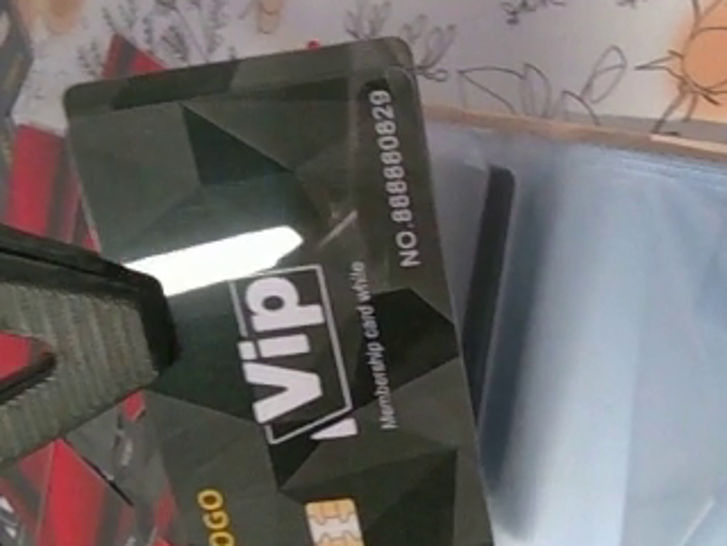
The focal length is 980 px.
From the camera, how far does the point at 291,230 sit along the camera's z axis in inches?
5.94

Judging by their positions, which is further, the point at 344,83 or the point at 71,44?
the point at 71,44

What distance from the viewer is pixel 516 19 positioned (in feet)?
0.603

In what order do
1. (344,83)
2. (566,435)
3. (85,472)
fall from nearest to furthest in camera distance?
(344,83) → (566,435) → (85,472)

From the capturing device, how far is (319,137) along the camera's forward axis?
0.145 meters

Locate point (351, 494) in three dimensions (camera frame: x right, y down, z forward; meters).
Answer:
(-0.002, 0.037, 0.162)

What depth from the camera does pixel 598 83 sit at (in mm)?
169

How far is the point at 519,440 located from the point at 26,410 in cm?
8.2

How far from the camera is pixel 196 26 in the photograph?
0.891 ft

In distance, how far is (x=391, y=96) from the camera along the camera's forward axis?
0.465ft

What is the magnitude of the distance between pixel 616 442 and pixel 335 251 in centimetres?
5.5

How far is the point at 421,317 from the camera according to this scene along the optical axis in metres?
0.151

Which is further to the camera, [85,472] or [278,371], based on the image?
[85,472]

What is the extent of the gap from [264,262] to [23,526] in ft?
0.784

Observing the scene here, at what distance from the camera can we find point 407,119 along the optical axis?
14.3cm

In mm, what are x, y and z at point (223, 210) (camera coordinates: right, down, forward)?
(-21, -9, 152)

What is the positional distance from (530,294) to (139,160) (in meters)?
0.068

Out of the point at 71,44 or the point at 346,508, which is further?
the point at 71,44

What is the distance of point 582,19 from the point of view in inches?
6.77

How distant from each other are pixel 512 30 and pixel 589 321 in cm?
6.1

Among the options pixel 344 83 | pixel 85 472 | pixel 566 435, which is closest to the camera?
pixel 344 83

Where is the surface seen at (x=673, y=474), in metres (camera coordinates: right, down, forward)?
(0.049, 0.032, 0.149)
